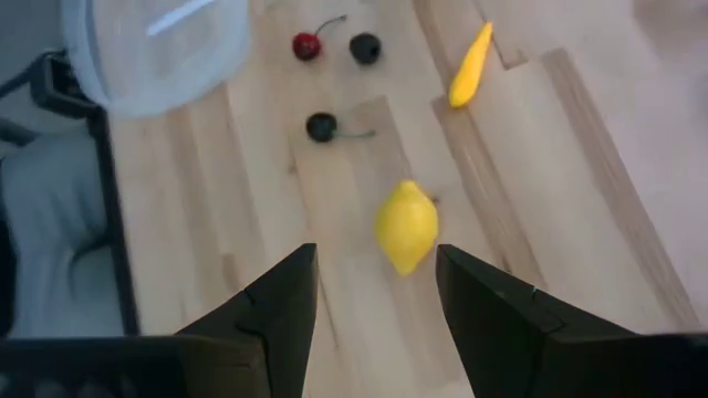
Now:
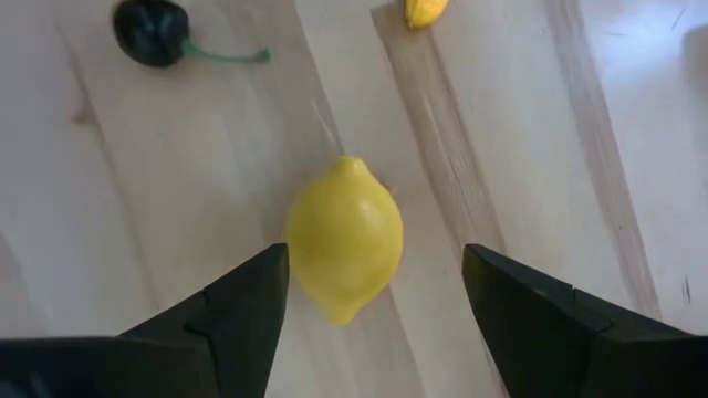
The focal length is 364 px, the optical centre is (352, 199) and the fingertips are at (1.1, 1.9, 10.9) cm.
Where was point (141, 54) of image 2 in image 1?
[316, 138]
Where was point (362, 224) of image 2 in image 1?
[409, 216]
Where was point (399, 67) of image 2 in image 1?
[448, 131]
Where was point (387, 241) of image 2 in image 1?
[425, 225]
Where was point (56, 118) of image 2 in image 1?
[279, 171]
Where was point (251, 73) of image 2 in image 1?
[366, 142]
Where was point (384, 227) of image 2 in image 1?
[423, 217]
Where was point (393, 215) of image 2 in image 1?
[433, 212]
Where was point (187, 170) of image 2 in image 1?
[334, 194]
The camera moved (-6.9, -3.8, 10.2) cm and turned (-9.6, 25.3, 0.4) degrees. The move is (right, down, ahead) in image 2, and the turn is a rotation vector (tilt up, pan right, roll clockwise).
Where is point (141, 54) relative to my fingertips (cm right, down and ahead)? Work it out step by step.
In image 1: (316, 138)
Lens distortion: small, but the parallax is too slight for a reliable depth
Estimated depth ≈ 13.0 cm
Right of the camera ≈ -7.7 cm
Down from the camera ≈ -5.2 cm
From the fingertips = (right, down, depth) - fingertips = (-7.7, -5.2, 13.0) - (1.1, 1.9, 10.9) = (-8.8, -7.1, 2.1) cm
Is that point where the fingertips would close? no
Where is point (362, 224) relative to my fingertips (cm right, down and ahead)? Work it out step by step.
In image 1: (409, 216)
Lens distortion: small
Corrected for the turn = (409, 216) rotated by (9.6, -25.3, -0.4) degrees = (244, 154)
Parallax in x = 244 - 362 = -118 px
Pixels from centre = 244 - 352 = -108 px
Depth = (focal length · move right - pixels from centre · move ahead) / parallax = (364 · (-6.9) - (-108) · 10.2) / (-118) = (-2511.6 - (-1101.6)) / (-118) = -1410 / (-118) = 11.9 cm
Right of the camera = (x - centre x) · depth / focal length = (362 - 352) · 11.9 / 364 = 0.3 cm
Down from the camera = (y - centre y) · depth / focal length = (224 - 199) · 11.9 / 364 = 0.8 cm
From the fingertips = (right, down, depth) - fingertips = (0.3, 0.8, 11.9) - (1.1, 1.9, 10.9) = (-0.8, -1.1, 1.0) cm
Is that point where the fingertips would close? maybe
